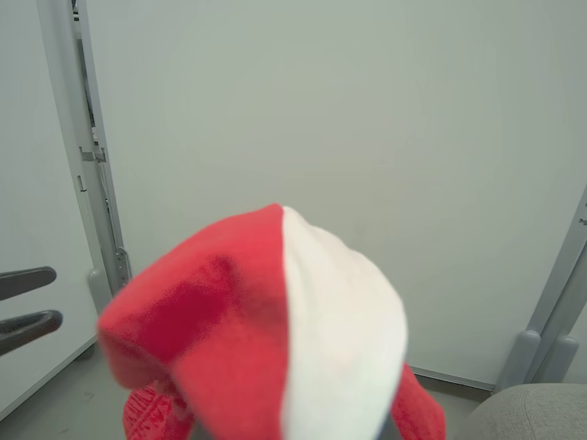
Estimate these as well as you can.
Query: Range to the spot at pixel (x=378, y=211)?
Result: Estimated at 58.0 cm.
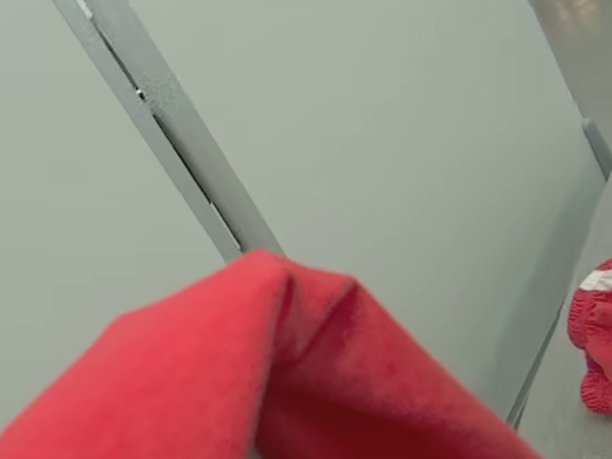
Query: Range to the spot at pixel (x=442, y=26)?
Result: Estimated at 117.1 cm.
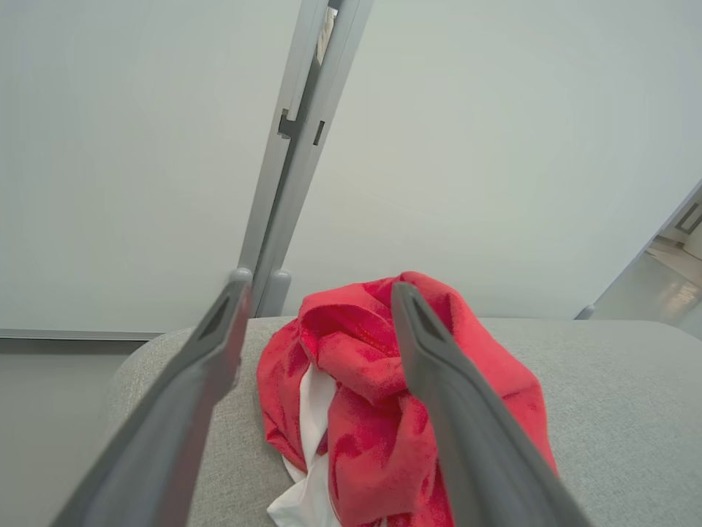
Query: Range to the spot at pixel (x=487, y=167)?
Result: Estimated at 65.9 cm.
